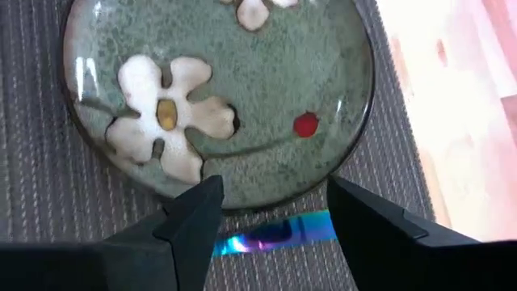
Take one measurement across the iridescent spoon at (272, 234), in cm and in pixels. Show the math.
Physical size ≈ 1.7 cm
Edges: (271, 222), (275, 248)
Apparent size = sqrt((275 - 271)^2 + (248 - 222)^2) = 26 px
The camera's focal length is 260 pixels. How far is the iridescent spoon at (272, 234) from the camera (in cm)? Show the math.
Depth = focal length * physical size / apparent size = 260 * 1.7 / 26 = 17.0 cm
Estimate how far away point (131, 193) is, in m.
0.177
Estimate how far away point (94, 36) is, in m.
0.170
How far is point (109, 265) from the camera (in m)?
0.037
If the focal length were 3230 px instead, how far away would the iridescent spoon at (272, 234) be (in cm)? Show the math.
Depth = focal length * physical size / apparent size = 3230 * 1.7 / 26 = 211.2 cm
